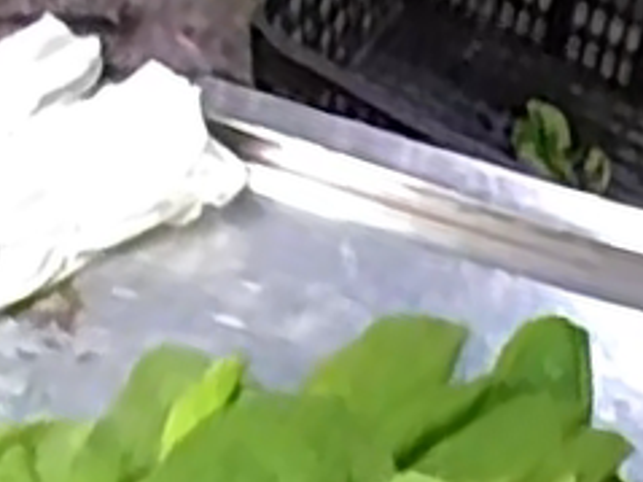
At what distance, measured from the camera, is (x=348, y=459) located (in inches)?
20.95

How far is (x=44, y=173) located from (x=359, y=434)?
168 mm

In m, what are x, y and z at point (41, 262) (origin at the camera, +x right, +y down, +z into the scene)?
(-0.104, 0.008, 0.636)

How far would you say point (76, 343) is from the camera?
63.4cm

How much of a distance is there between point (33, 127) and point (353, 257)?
0.436 feet

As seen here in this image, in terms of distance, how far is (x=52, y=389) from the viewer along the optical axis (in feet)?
2.050

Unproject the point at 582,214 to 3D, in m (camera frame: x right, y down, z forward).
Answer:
(0.102, -0.010, 0.650)

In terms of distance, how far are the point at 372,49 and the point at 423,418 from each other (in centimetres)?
105.5

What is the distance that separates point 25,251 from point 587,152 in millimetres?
1053

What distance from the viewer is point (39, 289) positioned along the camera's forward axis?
2.095 feet

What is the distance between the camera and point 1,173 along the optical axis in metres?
0.641

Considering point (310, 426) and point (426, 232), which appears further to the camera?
point (426, 232)

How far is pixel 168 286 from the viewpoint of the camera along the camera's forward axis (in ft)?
2.135

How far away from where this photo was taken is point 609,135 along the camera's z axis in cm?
162.0

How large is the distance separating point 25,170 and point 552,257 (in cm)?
20.6

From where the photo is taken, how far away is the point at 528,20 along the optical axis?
1708mm

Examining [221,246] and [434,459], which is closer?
[434,459]

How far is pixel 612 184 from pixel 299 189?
97.0 centimetres

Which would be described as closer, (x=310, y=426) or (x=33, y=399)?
(x=310, y=426)

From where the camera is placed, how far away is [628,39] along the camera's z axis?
165.4cm

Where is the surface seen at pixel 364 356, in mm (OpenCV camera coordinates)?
(16, 42, 610)
